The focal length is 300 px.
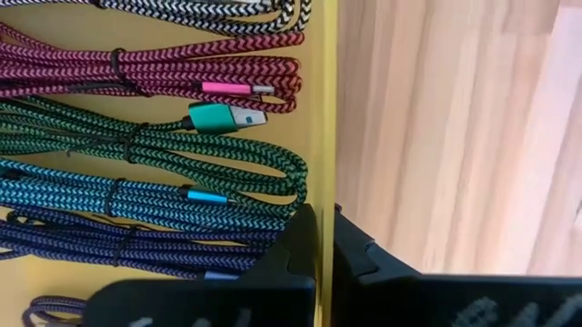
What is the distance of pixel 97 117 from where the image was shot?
0.457 feet

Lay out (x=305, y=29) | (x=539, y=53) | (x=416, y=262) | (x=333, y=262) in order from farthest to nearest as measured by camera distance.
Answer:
(x=416, y=262) > (x=539, y=53) > (x=305, y=29) > (x=333, y=262)

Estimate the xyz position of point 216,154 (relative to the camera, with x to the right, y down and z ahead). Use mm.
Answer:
(-34, -6, 140)

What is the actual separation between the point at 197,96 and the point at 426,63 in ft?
0.37

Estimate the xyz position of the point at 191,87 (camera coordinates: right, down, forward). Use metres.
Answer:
(-0.043, -0.035, 0.128)

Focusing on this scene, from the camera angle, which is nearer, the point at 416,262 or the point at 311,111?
the point at 311,111

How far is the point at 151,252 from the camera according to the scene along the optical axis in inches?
6.16

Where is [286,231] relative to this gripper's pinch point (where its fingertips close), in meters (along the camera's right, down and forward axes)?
(-0.011, -0.001, -0.028)

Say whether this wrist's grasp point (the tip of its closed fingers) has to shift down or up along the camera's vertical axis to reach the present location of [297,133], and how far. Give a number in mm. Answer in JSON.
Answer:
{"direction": "up", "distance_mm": 35}

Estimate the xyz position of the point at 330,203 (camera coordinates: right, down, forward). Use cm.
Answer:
(1.2, 1.0, 8.6)

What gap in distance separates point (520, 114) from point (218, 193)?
167 millimetres

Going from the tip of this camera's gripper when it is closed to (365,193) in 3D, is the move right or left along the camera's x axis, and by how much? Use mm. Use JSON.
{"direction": "right", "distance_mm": 33}

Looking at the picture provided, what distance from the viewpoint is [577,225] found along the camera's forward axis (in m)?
0.18

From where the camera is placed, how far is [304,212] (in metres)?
0.10

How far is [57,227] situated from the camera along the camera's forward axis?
0.16 metres

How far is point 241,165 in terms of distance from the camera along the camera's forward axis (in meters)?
0.15

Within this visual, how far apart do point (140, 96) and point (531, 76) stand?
0.20 metres

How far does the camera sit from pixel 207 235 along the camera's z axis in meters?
0.15

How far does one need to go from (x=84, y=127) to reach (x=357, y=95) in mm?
135

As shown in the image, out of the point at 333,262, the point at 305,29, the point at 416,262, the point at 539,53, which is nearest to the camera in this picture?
the point at 333,262

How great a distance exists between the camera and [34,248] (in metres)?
0.16

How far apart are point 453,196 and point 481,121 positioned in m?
0.04

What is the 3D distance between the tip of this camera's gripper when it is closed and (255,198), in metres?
0.05

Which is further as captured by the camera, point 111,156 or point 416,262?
point 416,262

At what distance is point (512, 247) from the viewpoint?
186mm

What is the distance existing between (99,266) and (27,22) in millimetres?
127
